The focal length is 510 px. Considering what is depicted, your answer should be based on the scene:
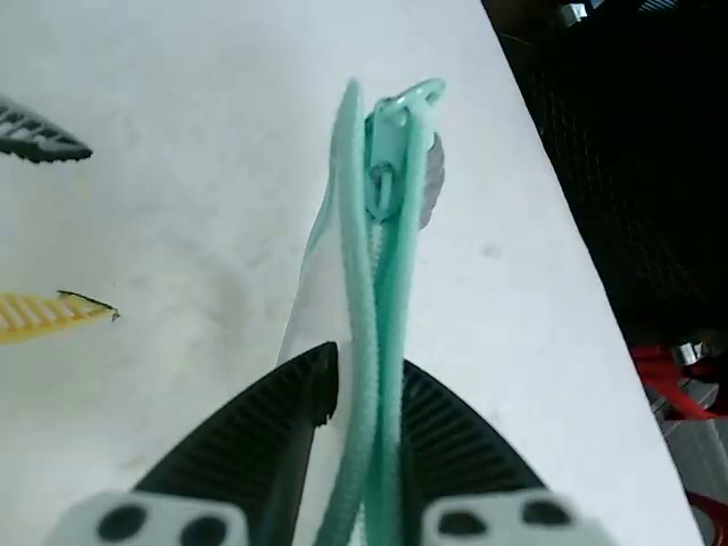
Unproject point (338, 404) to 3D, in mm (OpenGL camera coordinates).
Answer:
(-9, -34, -133)

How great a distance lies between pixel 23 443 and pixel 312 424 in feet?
0.762

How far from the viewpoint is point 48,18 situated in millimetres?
304

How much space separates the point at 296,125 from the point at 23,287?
0.195 meters

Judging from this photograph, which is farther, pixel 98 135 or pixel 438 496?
pixel 98 135

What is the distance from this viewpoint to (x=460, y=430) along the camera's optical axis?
10.1 cm

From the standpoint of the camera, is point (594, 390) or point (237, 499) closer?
point (237, 499)

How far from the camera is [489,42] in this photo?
448 millimetres

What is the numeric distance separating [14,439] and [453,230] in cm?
31.3

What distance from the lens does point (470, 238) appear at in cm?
41.5

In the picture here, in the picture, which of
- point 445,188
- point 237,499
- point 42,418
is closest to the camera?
point 237,499

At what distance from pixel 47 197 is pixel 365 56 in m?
0.241

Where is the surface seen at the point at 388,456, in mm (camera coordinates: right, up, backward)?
(3, -38, -105)

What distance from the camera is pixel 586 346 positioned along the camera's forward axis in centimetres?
45.5

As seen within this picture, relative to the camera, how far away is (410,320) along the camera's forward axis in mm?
382

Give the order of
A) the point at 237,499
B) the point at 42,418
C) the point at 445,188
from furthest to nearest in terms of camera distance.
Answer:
the point at 445,188 > the point at 42,418 > the point at 237,499

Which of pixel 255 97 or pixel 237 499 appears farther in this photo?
pixel 255 97

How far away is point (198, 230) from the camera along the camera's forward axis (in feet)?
1.061

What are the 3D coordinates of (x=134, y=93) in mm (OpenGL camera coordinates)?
(-149, 111, -320)

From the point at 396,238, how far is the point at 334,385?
41 mm

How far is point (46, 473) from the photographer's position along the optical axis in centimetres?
27.2

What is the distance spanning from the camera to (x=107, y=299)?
29.6 cm

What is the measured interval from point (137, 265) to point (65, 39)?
0.143 m
